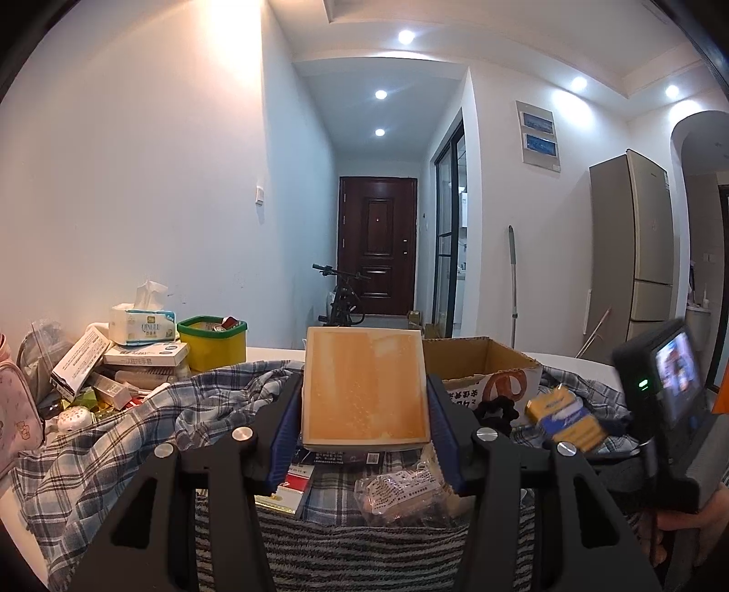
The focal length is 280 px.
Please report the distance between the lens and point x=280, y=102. 138.7 cm
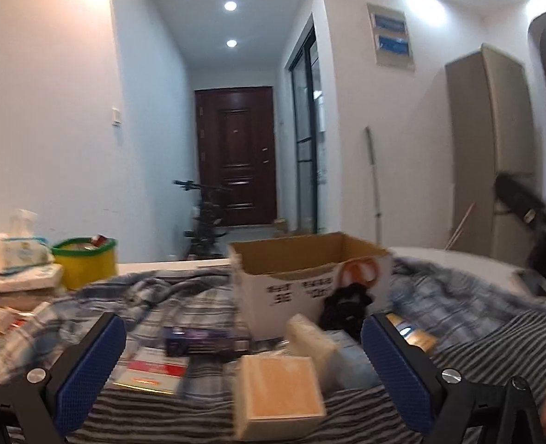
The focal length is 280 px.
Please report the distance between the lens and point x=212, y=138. 420.4 cm
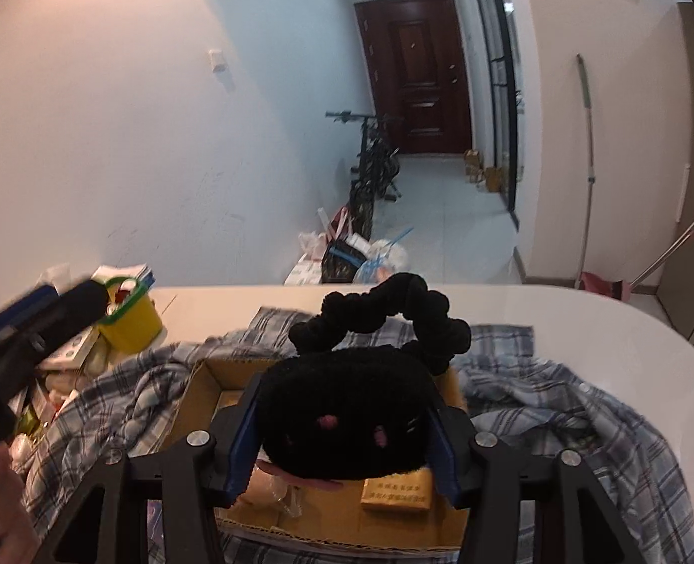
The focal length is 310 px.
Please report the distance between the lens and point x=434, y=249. 192.6 cm
